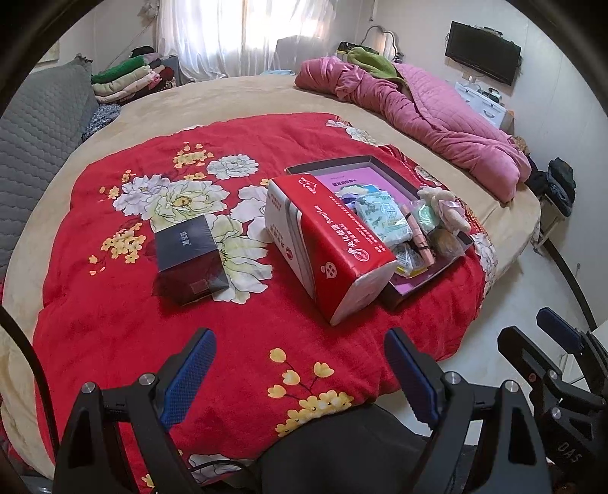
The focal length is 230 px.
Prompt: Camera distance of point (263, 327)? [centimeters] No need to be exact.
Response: Estimated at 26 cm.

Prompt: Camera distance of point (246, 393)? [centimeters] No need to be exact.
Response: Estimated at 20 cm.

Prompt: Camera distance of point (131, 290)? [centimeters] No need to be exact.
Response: Estimated at 26 cm.

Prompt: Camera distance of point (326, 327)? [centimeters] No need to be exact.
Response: Estimated at 26 cm.

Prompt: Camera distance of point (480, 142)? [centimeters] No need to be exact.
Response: Estimated at 55 cm.

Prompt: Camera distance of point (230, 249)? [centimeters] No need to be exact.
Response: Estimated at 33 cm.

